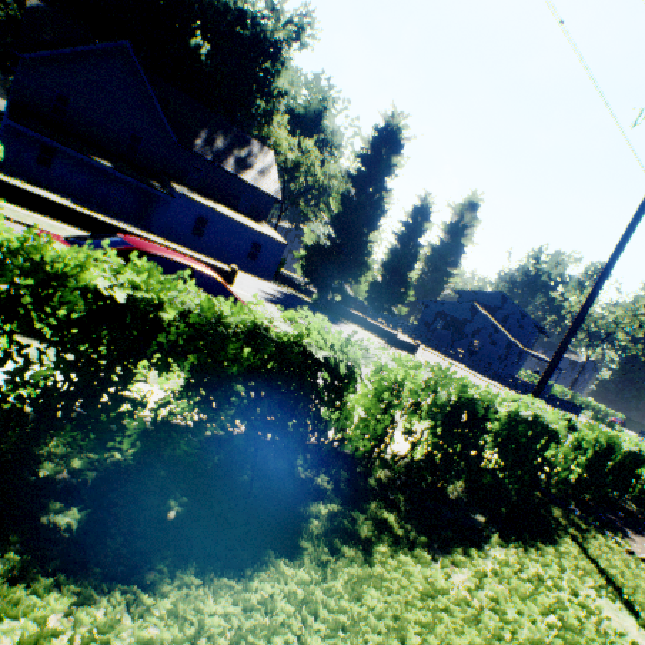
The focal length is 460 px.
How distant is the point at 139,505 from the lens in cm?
363

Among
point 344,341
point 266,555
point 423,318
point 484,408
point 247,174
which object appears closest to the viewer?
point 266,555

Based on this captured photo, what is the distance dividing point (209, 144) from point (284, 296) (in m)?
17.0

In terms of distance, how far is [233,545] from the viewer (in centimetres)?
366

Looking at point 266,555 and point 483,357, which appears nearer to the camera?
point 266,555

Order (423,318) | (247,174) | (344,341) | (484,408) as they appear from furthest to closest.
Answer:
(423,318)
(247,174)
(484,408)
(344,341)

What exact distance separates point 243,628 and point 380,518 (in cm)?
267

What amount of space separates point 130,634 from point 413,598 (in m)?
2.57

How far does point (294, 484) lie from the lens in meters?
5.20

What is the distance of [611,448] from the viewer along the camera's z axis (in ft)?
36.8

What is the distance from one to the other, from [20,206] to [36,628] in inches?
710

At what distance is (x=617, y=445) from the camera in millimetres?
11087

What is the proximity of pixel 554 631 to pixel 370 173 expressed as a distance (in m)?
35.5

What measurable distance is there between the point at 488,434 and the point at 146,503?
7455 millimetres

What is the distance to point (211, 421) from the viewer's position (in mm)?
4512

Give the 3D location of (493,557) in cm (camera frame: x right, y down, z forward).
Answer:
(225, 310, 569)

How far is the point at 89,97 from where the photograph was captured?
112 ft

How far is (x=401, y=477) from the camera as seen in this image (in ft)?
23.3

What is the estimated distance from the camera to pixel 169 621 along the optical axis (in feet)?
8.76

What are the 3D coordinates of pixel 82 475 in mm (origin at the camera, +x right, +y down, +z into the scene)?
(-2029, 1307, 3719)

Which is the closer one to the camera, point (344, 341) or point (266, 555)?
point (266, 555)

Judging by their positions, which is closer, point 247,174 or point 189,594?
point 189,594

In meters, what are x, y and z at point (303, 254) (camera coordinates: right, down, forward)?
(-1.56, -5.27, 38.10)
